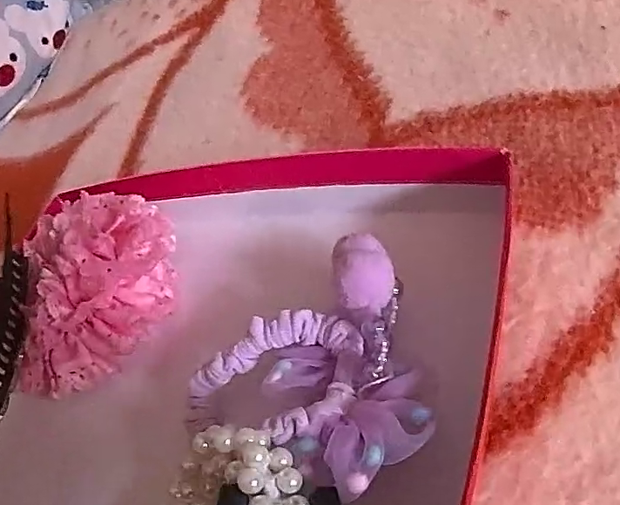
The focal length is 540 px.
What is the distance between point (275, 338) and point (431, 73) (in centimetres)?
14.9

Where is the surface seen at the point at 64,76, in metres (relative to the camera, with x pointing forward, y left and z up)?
(0.387, 0.192, 0.151)

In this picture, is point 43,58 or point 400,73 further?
point 43,58

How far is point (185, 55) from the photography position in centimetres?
31.2

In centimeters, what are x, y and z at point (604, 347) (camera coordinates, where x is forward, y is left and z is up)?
(14.1, -8.9, -2.4)

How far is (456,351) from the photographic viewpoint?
0.469 ft

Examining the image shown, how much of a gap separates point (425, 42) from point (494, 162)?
0.11 m

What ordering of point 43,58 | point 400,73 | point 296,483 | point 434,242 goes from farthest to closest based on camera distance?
point 43,58 > point 400,73 > point 434,242 > point 296,483

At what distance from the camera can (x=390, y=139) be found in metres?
0.22

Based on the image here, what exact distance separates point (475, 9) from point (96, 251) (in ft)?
0.69

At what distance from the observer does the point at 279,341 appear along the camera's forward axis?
14.9 centimetres

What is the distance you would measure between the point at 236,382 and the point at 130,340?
0.181 ft

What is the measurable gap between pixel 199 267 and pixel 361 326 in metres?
0.09

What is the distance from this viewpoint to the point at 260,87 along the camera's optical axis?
0.873ft

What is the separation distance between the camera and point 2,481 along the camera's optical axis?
17.5cm

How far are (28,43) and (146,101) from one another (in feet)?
0.63

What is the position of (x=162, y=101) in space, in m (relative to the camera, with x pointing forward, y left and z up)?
(0.298, 0.083, 0.091)

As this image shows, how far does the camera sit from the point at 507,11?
234 mm

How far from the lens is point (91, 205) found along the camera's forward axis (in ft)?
0.68

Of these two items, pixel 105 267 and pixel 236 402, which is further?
pixel 105 267

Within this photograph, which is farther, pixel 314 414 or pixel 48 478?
pixel 48 478

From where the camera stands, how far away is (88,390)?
0.19m

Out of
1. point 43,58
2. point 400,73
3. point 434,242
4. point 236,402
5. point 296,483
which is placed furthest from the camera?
point 43,58
